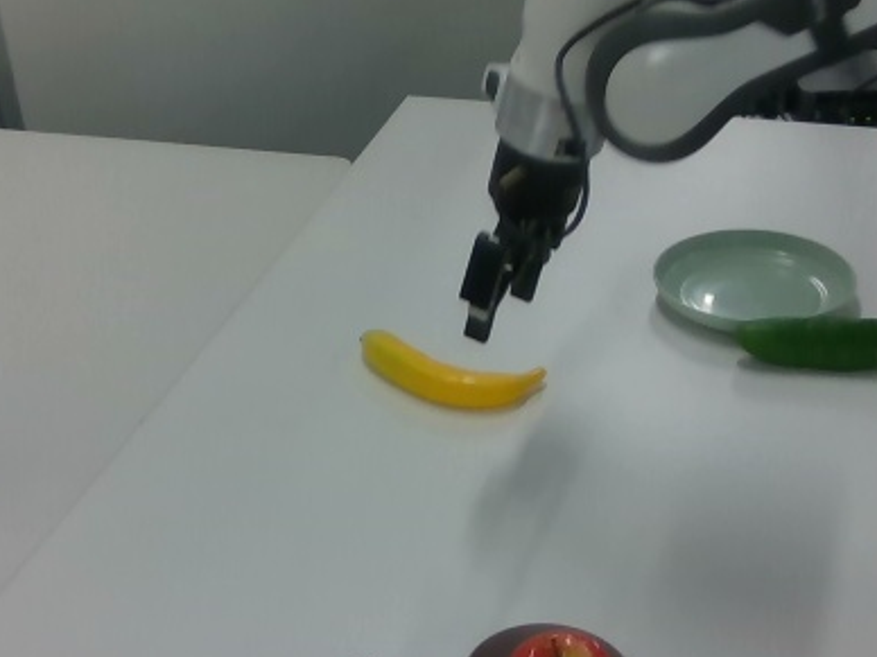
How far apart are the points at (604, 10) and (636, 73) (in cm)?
10.4
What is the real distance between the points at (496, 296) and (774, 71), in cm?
30.6
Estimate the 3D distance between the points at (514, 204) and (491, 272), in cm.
5.7
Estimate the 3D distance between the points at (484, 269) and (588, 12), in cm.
21.2
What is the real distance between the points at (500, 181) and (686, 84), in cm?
22.1
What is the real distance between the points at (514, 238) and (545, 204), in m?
0.037
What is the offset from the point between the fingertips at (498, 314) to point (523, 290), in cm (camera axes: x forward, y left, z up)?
2.7, -2.5, 2.5
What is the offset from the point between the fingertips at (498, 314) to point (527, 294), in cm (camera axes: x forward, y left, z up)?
2.6, -2.9, 2.1
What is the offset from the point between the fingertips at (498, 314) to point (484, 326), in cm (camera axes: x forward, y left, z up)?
-4.6, 1.7, -1.5
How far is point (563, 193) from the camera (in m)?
1.092
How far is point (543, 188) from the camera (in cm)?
108.5
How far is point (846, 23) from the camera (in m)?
0.864
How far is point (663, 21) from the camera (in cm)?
90.8
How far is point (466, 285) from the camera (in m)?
1.117
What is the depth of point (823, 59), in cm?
87.9
